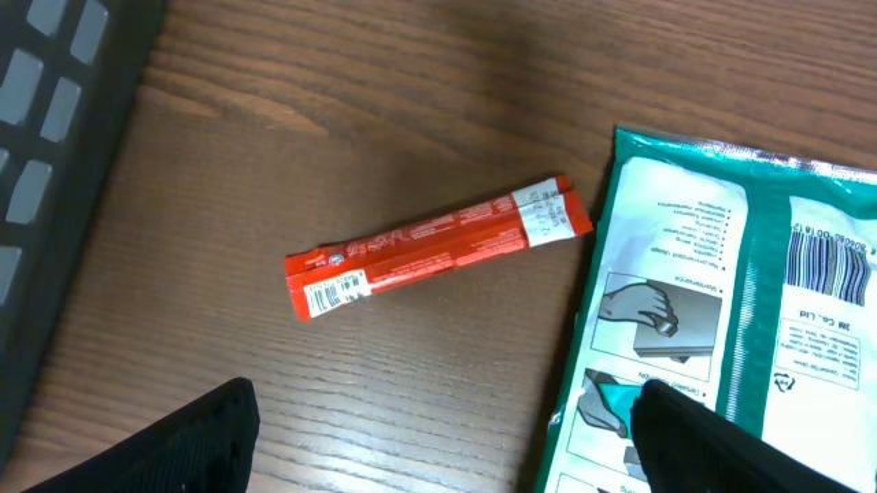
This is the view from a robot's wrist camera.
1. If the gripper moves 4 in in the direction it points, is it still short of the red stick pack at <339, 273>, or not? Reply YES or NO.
YES.
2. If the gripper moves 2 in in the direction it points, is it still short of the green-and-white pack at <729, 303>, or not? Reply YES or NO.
YES.
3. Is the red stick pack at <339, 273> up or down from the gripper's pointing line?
Down.
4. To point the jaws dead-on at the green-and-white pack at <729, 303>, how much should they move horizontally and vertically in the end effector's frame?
Right 13.1 cm; down 3.8 cm.
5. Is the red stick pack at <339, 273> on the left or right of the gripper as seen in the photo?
Left.
